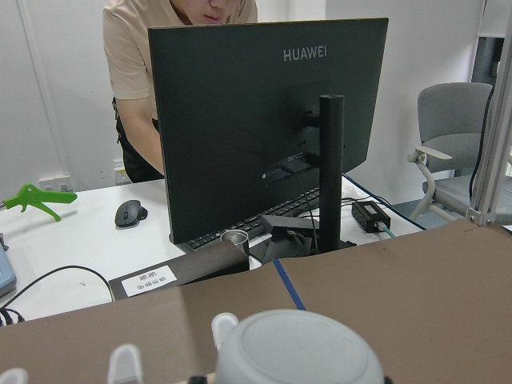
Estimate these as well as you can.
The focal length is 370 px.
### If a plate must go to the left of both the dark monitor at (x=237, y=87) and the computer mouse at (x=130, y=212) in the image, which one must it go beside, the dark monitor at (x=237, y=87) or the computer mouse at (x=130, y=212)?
The computer mouse

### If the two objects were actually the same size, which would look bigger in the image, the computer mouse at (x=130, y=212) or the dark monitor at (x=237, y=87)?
The dark monitor

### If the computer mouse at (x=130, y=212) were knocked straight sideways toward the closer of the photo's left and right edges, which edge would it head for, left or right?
Left

